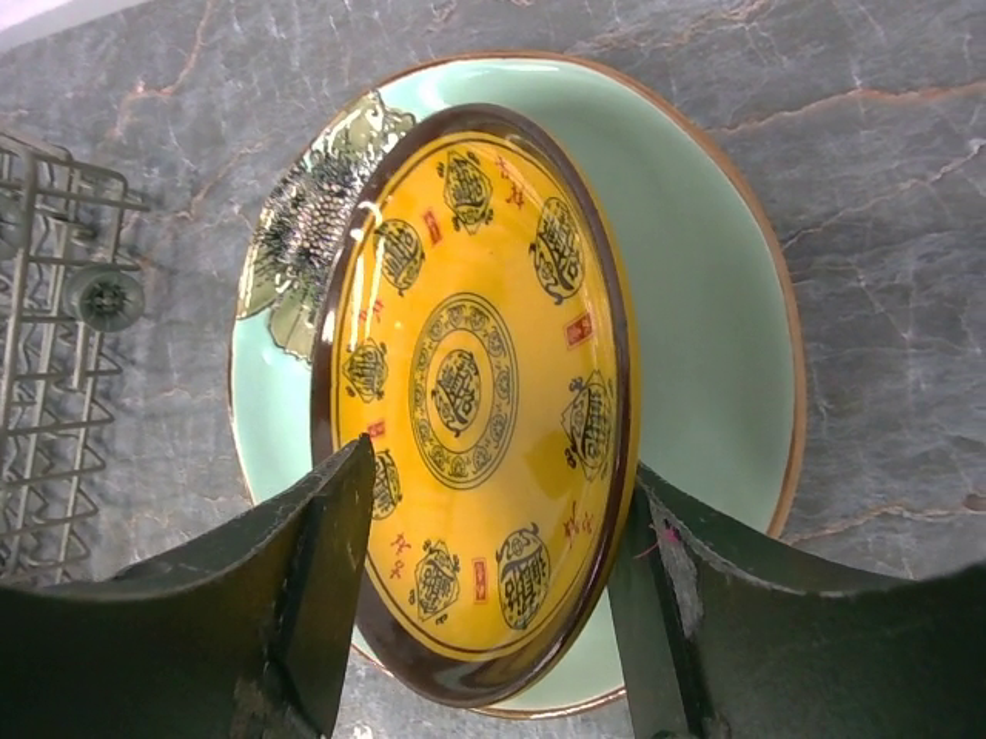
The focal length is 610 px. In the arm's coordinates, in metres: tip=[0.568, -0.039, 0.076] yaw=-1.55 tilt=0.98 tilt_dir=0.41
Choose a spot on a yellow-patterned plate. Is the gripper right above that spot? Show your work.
Yellow-patterned plate: pixel (478, 385)
Going straight down, the gripper lands at: (511, 448)
Gap right in the picture ≈ -0.013 m
Gap up in the picture ≈ 0.016 m
Picture right, in the arm's axes = (cos(yaw), sin(yaw)) = (cos(-1.55), sin(-1.55)) = (0.021, -1.000)
Picture up, in the arm's axes = (-sin(yaw), cos(yaw)) = (1.000, 0.021)
Move = gap right × picture right + gap up × picture up = -0.013 × (0.021, -1.000) + 0.016 × (1.000, 0.021) = (0.016, 0.013) m
Goal = tip + move = (0.568, -0.039) + (0.016, 0.013) = (0.584, -0.026) m
Length of the move = √(0.016² + 0.013²) = 0.021 m
Lined up (within 0.02 m)? 0.021 ≥ 0.02, so no
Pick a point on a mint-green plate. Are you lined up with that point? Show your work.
Mint-green plate: pixel (709, 339)
Going straight down, the gripper lands at: (511, 448)
Gap right in the picture ≈ 0.050 m
Gap up in the picture ≈ 0.028 m
Picture right, in the arm's axes = (cos(yaw), sin(yaw)) = (cos(-1.55), sin(-1.55)) = (0.021, -1.000)
Picture up, in the arm's axes = (-sin(yaw), cos(yaw)) = (1.000, 0.021)
Move = gap right × picture right + gap up × picture up = 0.050 × (0.021, -1.000) + 0.028 × (1.000, 0.021) = (0.029, -0.049) m
Goal = tip + move = (0.568, -0.039) + (0.029, -0.049) = (0.597, -0.088) m
Length of the move = √(0.029² + (-0.049)²) = 0.057 m
Lined up (within 0.02 m)? 0.057 ≥ 0.02, so no
